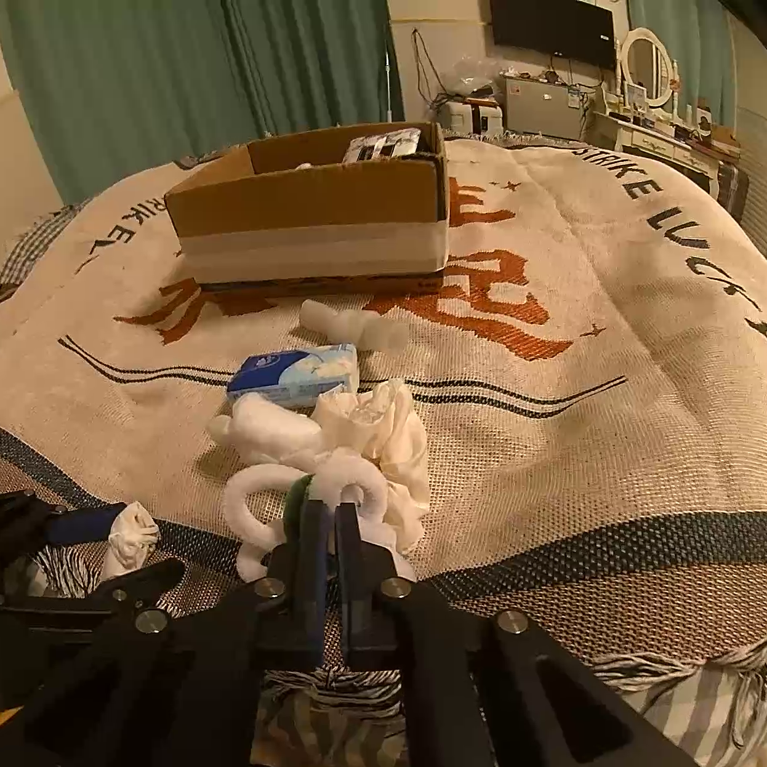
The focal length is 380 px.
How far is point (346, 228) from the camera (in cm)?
24.3
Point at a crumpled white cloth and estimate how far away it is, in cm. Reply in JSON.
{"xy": [391, 425], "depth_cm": 17.4}
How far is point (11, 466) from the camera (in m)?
0.179
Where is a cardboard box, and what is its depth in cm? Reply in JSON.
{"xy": [311, 210], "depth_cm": 23.6}
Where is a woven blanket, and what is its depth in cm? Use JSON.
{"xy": [576, 462], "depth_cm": 13.9}
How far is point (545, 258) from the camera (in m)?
0.279
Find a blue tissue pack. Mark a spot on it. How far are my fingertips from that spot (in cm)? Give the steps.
Where the fingertips would meet: at (331, 517), depth ≈ 12.9 cm
Blue tissue pack: at (295, 372), depth ≈ 20.8 cm
Forward = object depth - fingertip depth = 20.8 - 12.9 = 7.9 cm
Right of the fingertips ≈ -1.9 cm
Down from the fingertips ≈ -5.9 cm
Distance = √(forward² + right² + down²) = √(7.9² + (-1.9)² + (-5.9)²) = 10.0 cm
